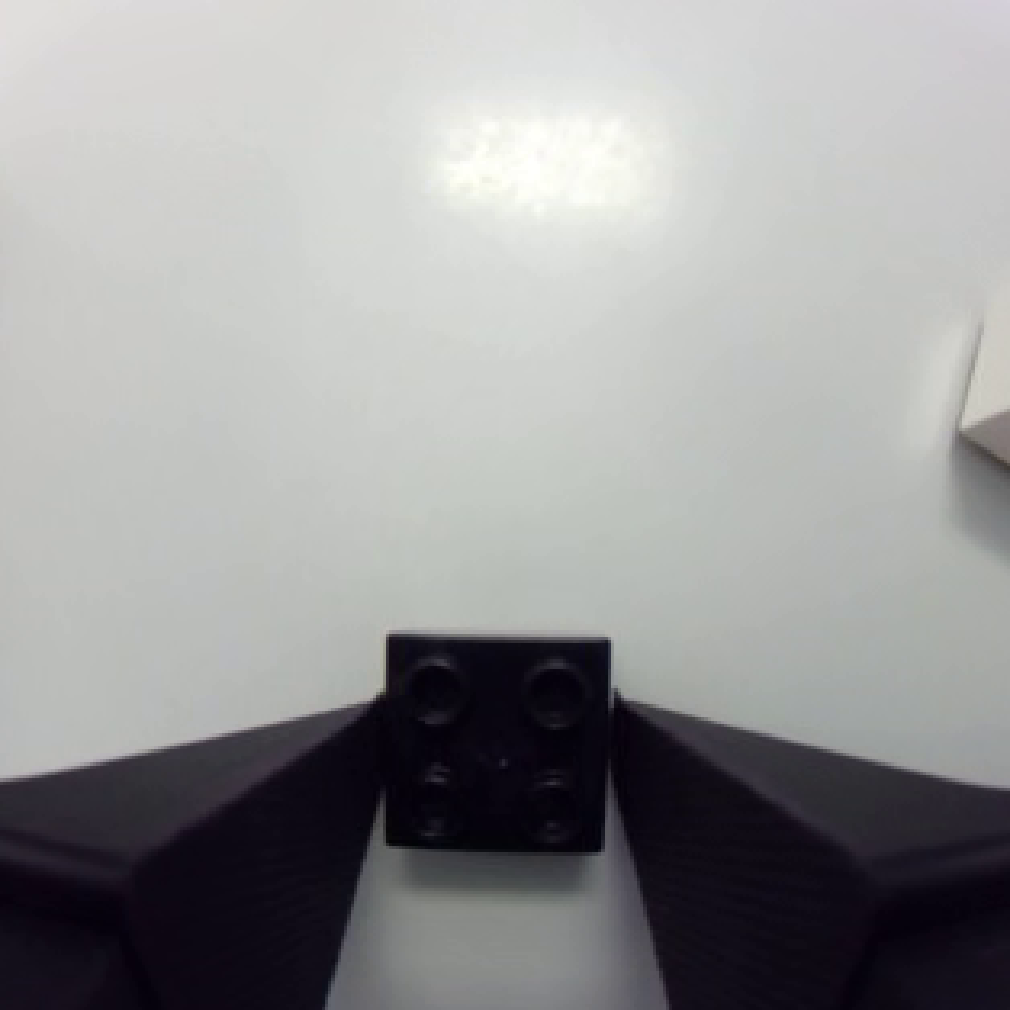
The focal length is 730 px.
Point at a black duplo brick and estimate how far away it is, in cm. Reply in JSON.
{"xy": [500, 741], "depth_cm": 9.4}
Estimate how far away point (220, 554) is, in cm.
12.2
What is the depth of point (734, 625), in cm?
11.6
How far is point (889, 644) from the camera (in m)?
0.115
